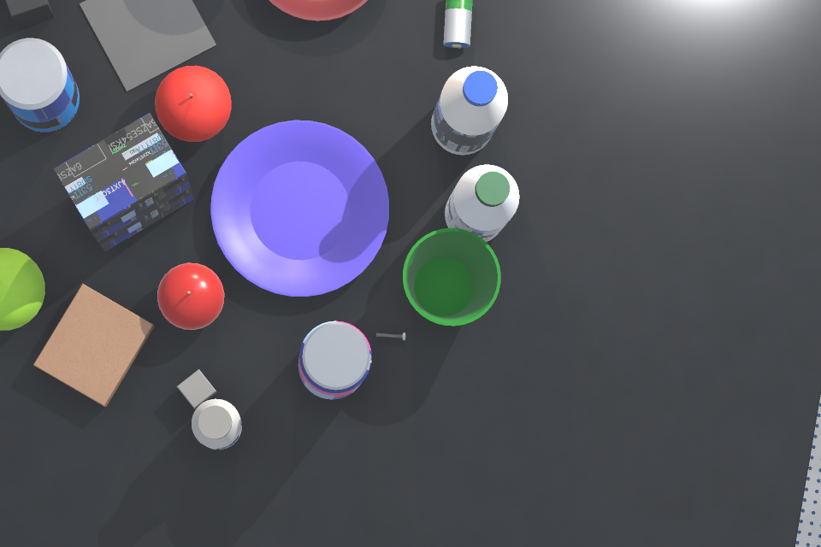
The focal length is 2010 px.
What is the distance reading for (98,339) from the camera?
6.182 ft

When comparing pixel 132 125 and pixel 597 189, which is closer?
pixel 132 125

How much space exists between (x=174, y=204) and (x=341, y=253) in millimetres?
167

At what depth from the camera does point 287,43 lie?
195.0cm

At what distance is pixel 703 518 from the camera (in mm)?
1926

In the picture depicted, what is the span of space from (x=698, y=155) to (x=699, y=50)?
10.5cm

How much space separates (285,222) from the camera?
6.322ft

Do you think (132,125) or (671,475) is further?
(671,475)

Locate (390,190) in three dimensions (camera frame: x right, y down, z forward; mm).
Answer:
(-19, -81, 1941)

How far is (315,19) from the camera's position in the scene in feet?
6.313

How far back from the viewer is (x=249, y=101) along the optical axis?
6.371 ft

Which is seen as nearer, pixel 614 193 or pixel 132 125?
pixel 132 125

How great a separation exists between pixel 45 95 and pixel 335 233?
0.310 meters

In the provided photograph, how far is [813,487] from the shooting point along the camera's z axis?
8.837 feet

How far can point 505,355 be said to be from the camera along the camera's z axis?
1931mm

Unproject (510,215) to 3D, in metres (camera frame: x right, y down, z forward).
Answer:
(0.091, -0.053, 1.825)

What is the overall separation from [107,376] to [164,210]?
0.541 feet
